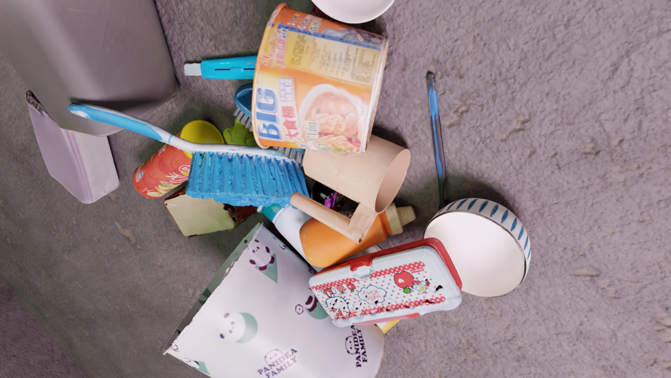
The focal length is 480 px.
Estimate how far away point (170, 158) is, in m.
0.766
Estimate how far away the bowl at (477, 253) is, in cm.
54.6
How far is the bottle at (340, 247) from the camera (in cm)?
62.0
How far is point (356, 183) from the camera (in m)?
0.534
